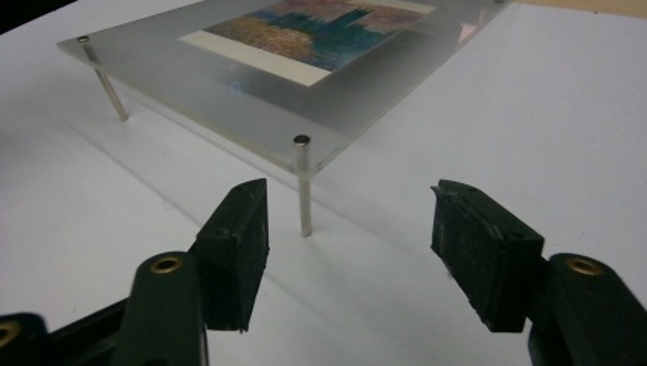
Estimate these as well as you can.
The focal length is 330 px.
I want to know how far point (58, 217) is from the camera.
=> 23.1 centimetres.
Tell which is farther away: point (342, 40) or point (377, 226).
=> Point (342, 40).
How far apart are point (110, 272) and point (342, 40) in real space, point to point?
=> 21.7 centimetres.
what is distance of point (298, 227) to the camera
=> 20.2 centimetres.
How distant is point (298, 227) from point (209, 314)?
=> 13.0 centimetres.
